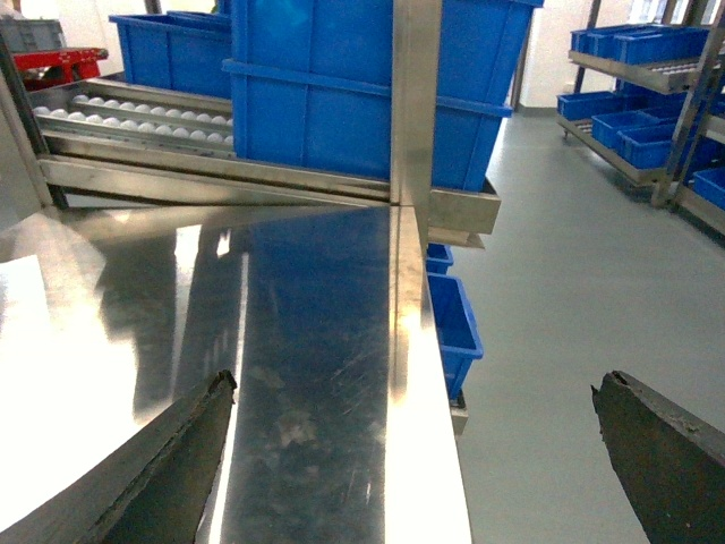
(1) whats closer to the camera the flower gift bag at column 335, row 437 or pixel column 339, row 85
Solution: can't see any flower gift bag
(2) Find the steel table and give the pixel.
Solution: column 307, row 341
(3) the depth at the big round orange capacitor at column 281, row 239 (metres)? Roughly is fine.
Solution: no big round orange capacitor in this image
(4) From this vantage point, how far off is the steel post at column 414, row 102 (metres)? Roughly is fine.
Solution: 0.66 m
